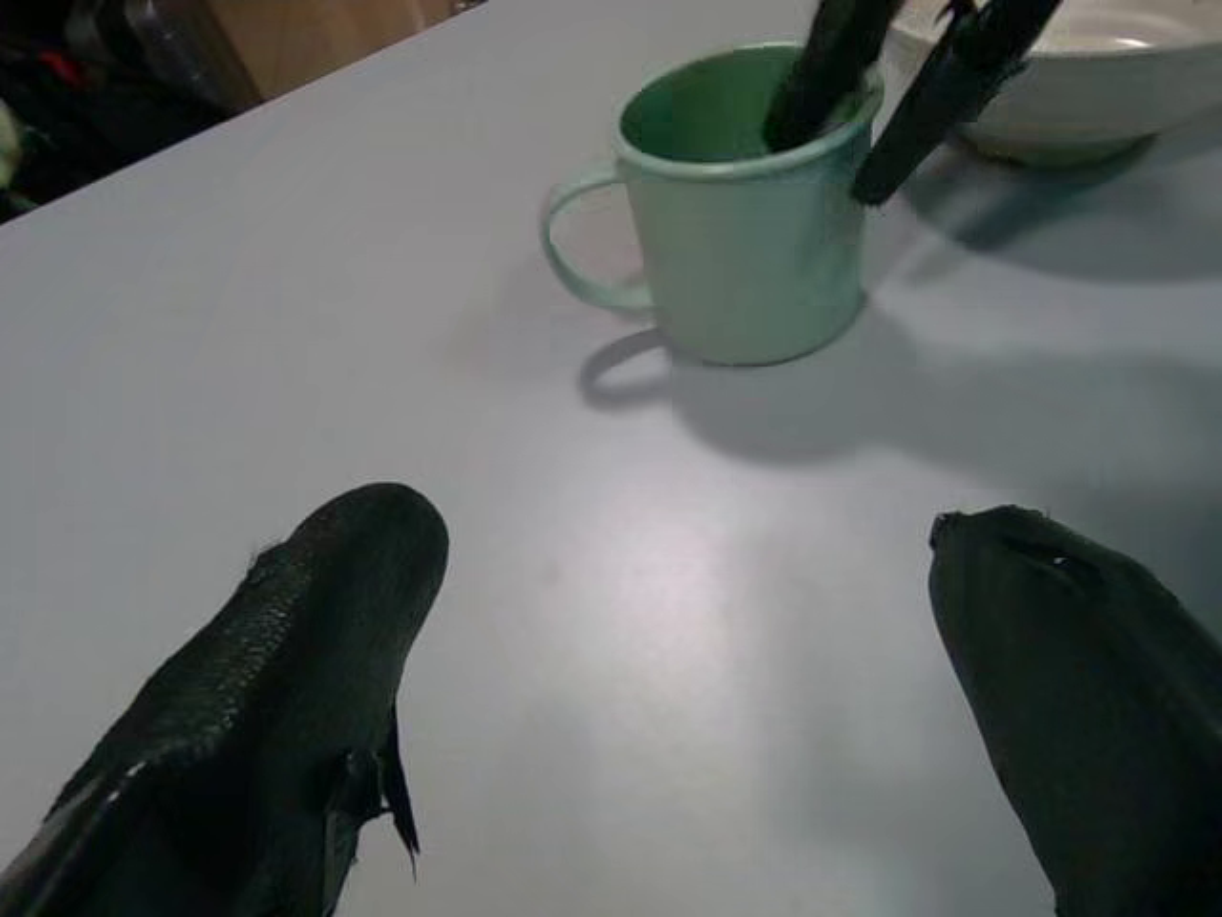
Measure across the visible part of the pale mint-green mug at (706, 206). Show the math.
Real size ≈ 10.3 cm
Endpoints: (692, 355), (721, 54)
Size in pixels = √((721 - 692)² + (355 - 54)²) = 302 px
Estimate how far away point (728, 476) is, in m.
0.265
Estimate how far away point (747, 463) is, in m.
0.267
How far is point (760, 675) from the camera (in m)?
0.223
